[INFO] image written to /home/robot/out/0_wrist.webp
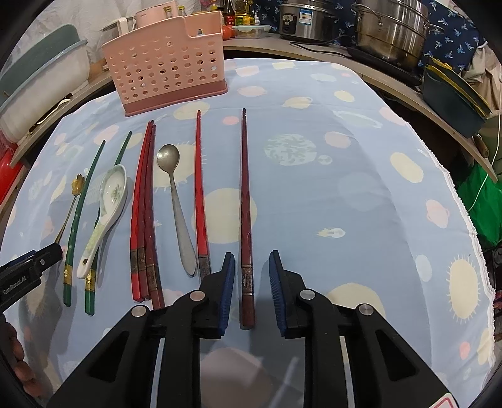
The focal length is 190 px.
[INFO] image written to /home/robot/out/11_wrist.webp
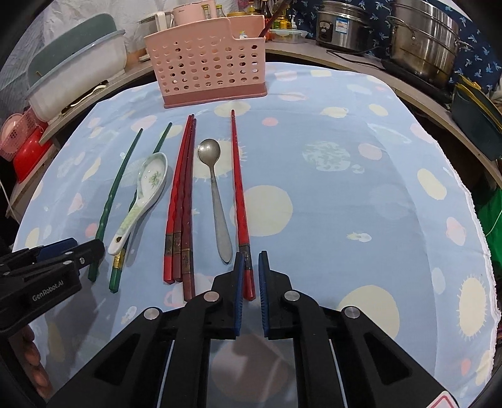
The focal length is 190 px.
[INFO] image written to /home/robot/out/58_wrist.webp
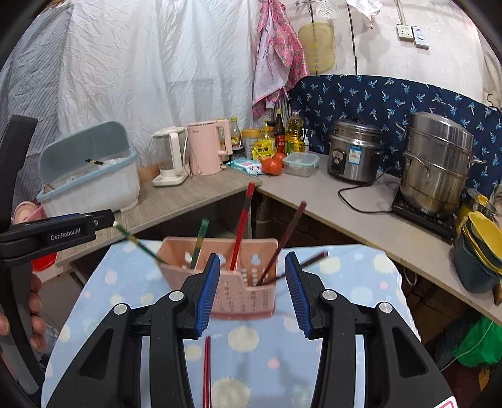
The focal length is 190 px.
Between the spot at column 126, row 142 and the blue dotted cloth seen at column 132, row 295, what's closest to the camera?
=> I'd say the blue dotted cloth seen at column 132, row 295.
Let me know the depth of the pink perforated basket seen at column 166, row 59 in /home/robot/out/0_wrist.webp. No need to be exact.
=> 19 cm from the camera.
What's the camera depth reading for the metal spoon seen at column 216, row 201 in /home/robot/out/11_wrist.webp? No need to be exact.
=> About 17 cm.
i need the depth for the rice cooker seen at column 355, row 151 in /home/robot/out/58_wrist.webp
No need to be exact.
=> 68 cm, roughly.
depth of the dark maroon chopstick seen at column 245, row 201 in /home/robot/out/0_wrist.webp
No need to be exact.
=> I'd estimate 15 cm.
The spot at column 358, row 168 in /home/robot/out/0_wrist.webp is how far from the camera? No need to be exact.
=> 16 cm.
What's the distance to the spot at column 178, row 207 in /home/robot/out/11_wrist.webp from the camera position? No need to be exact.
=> Maybe 16 cm.
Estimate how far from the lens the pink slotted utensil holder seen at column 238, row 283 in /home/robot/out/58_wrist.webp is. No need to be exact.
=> Its depth is about 26 cm.
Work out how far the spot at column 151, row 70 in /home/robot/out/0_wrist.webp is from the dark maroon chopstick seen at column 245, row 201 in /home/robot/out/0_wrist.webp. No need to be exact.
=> That's roughly 25 cm.
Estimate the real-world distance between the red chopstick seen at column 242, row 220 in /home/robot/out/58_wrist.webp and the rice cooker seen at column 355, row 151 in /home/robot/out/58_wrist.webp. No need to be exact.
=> Straight line: 63 cm.
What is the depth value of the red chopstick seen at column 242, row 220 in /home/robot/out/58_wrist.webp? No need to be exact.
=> It's about 29 cm away.
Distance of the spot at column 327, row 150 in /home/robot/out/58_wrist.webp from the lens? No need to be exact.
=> 117 cm or so.
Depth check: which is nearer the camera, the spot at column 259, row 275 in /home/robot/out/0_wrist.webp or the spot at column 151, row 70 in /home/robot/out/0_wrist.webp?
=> The closer one is the spot at column 259, row 275 in /home/robot/out/0_wrist.webp.
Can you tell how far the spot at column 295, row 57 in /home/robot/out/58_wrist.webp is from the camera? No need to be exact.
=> It's 91 cm away.
